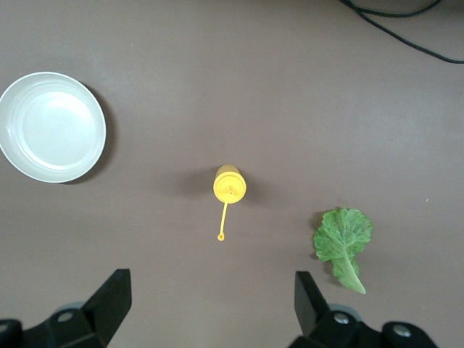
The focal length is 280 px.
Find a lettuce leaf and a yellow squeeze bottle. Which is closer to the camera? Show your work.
Lettuce leaf: pixel (342, 236), depth ≈ 55.0 cm
Yellow squeeze bottle: pixel (228, 183), depth ≈ 39.9 cm
Comparison: 39.9 < 55.0
Closer to the camera: yellow squeeze bottle
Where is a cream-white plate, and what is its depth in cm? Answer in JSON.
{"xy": [52, 127], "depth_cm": 52.5}
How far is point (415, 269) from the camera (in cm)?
58.5
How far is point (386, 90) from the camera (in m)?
0.54
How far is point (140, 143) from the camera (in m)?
0.54
